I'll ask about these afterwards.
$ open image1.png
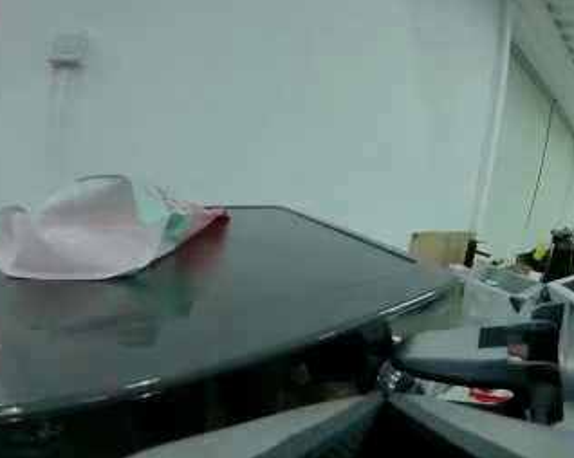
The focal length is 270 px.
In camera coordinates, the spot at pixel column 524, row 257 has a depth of two hundred thirty-six centimetres.
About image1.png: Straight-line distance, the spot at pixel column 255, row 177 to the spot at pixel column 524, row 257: three hundred twenty-one centimetres.
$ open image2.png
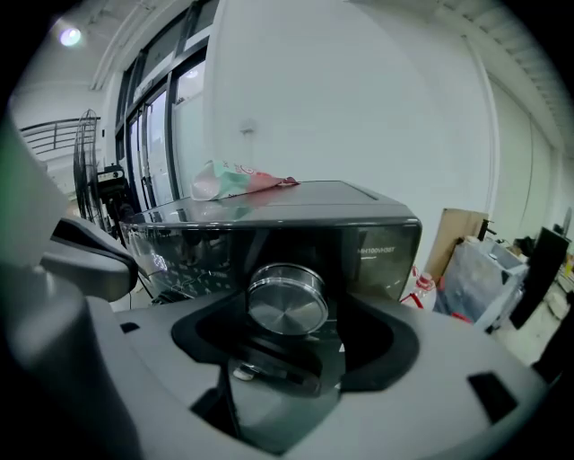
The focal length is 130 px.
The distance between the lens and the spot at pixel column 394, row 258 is eight centimetres.
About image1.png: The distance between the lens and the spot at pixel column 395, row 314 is sixteen centimetres.
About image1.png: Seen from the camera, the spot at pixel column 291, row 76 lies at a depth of eighty-seven centimetres.
